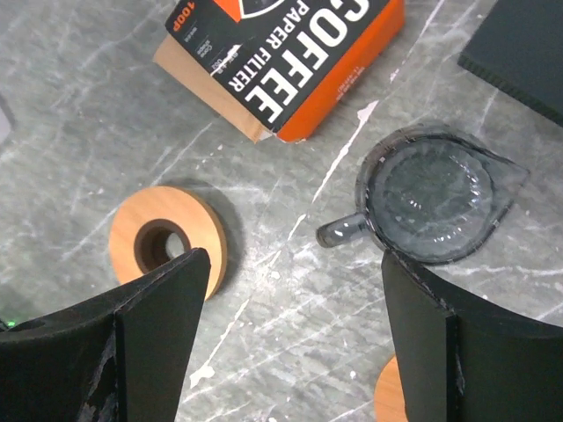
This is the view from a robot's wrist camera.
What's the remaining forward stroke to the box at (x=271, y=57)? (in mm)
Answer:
Still 183 millimeters.
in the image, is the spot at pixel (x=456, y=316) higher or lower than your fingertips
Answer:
In the image, the spot at pixel (x=456, y=316) appears lower than the fingertips.
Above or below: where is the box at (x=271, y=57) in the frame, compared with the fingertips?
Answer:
In the frame, the box at (x=271, y=57) is above the fingertips.
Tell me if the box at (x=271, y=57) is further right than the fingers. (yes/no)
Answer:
no
